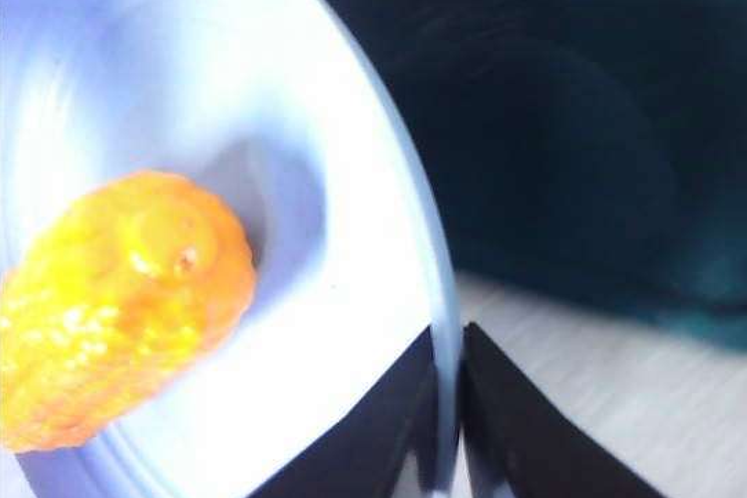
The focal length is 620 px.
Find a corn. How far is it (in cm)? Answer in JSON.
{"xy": [116, 306], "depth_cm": 13.1}
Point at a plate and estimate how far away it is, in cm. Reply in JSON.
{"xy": [313, 140], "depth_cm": 14.7}
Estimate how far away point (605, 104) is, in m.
0.184
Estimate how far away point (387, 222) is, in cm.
13.9
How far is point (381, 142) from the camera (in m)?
0.106
